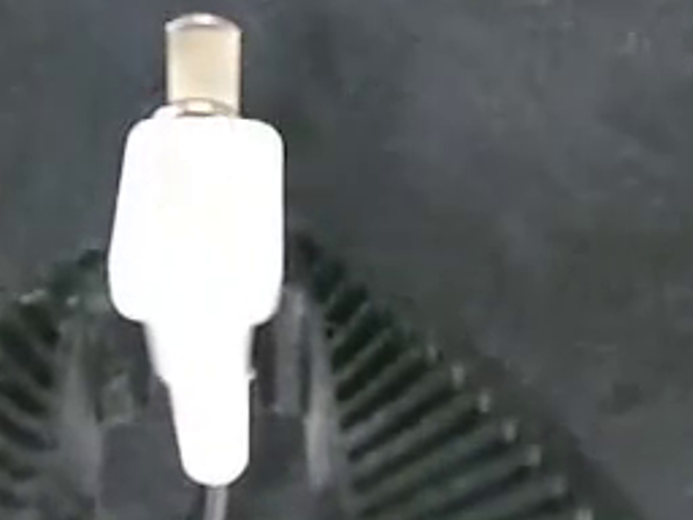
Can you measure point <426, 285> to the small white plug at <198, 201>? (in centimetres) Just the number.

3.7

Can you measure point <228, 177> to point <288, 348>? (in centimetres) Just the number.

1.8

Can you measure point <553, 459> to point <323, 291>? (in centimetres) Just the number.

3.0

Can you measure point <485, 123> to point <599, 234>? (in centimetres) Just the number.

1.9

